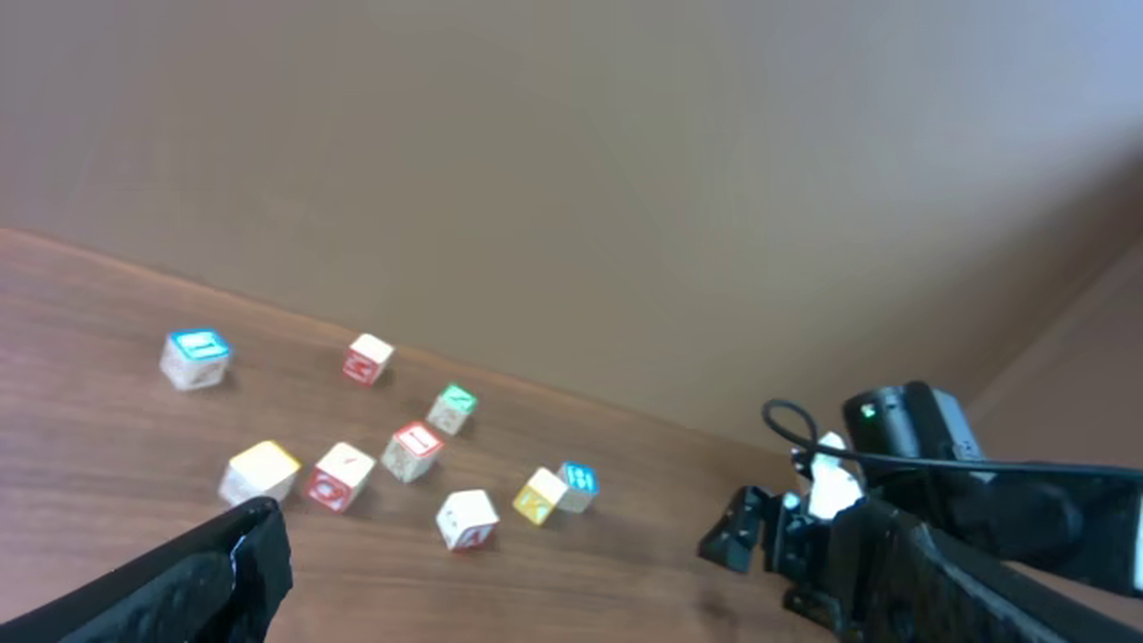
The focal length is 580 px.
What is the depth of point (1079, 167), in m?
0.718
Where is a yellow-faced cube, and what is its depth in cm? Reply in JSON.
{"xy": [542, 493], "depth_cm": 48.9}
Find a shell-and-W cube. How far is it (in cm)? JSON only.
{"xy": [197, 350], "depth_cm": 41.9}
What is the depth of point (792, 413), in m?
0.806
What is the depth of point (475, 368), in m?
0.651
